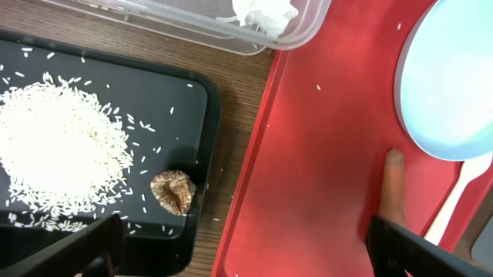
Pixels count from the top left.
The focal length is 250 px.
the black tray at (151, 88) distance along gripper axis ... 5.6 inches.
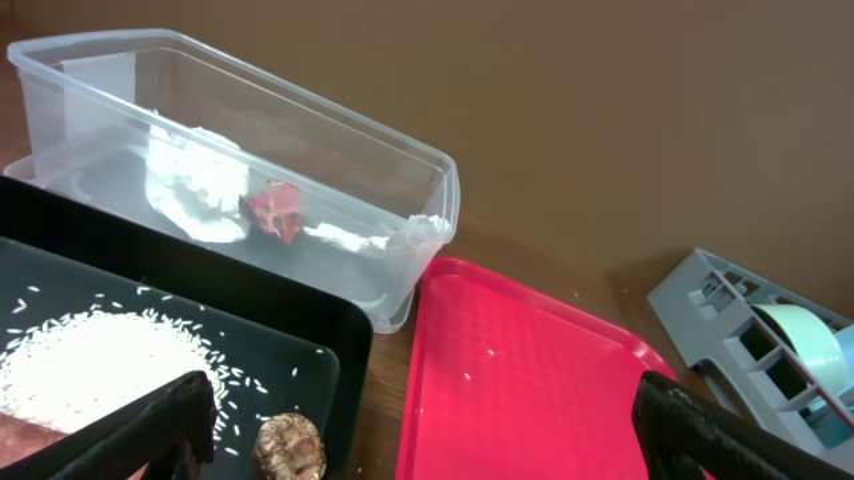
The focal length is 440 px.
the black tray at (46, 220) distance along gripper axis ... 7.2 inches.
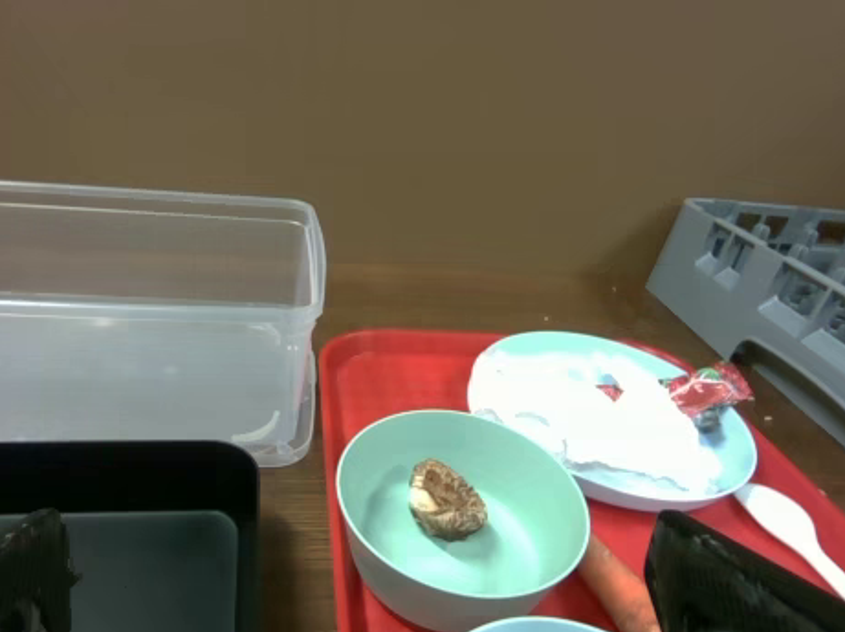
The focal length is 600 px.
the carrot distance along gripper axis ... 5.0 inches.
